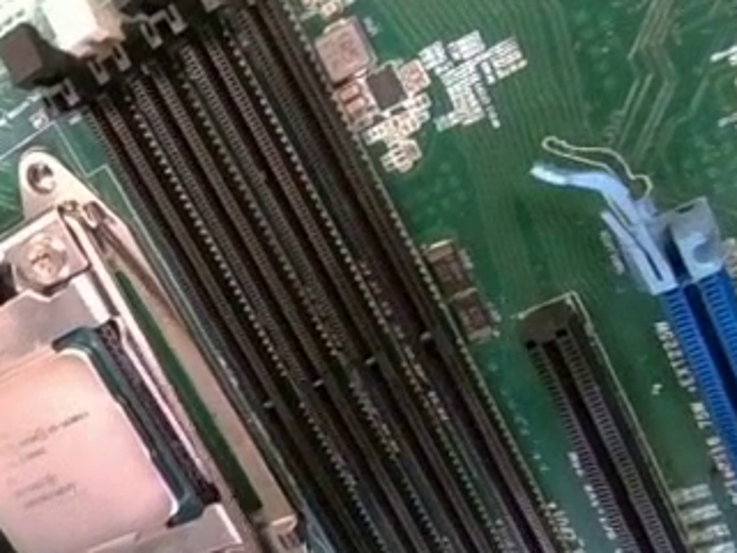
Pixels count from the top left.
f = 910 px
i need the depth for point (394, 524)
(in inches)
About 6.5 in.
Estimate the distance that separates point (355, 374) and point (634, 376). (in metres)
About 0.045 m.
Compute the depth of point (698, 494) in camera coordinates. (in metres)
About 0.158 m.
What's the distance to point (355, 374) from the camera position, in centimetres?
About 16.0 cm.
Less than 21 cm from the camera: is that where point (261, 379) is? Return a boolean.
True
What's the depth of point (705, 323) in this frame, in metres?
About 0.138 m.
